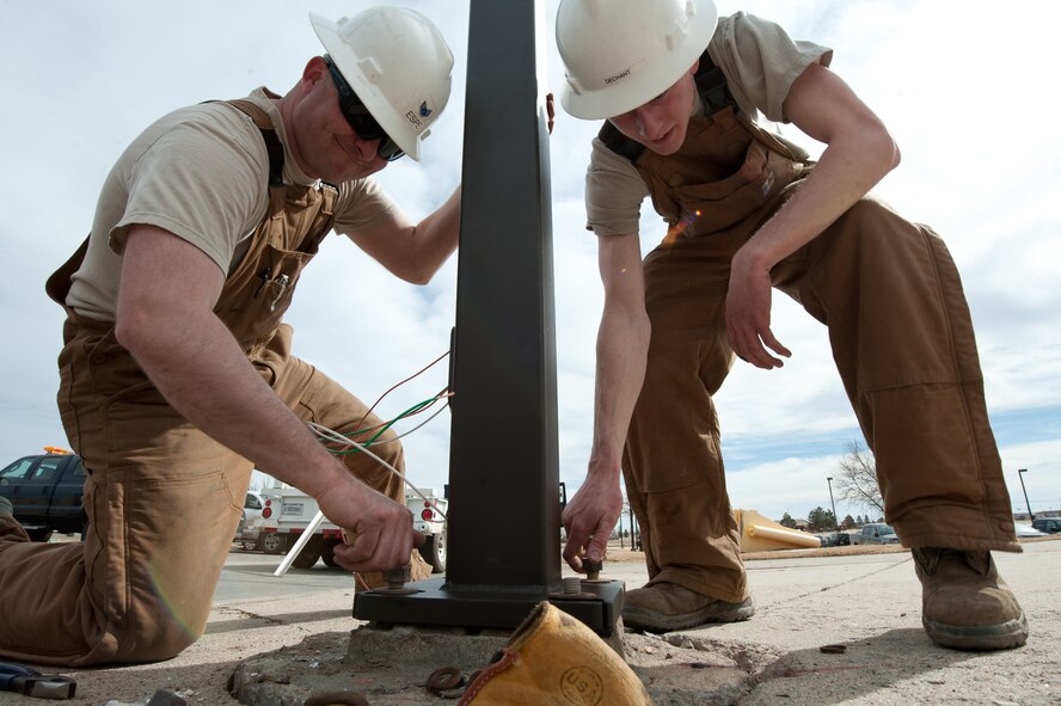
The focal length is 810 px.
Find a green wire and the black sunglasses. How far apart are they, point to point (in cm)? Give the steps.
Green wire: pixel (382, 427), depth ≈ 158.0 cm
Black sunglasses: pixel (361, 115), depth ≈ 137.2 cm
Offset in the image plane ≈ 54.8 cm
Depth offset = 158.0 - 137.2 = 20.8 cm
Distance = √(offset in the image plane² + depth offset²) = √(54.8² + 20.8²) = 58.6 cm
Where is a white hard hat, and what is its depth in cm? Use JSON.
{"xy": [392, 68], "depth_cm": 139.5}
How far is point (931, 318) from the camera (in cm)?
119.7
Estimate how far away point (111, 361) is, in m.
1.460
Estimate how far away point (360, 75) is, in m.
1.376
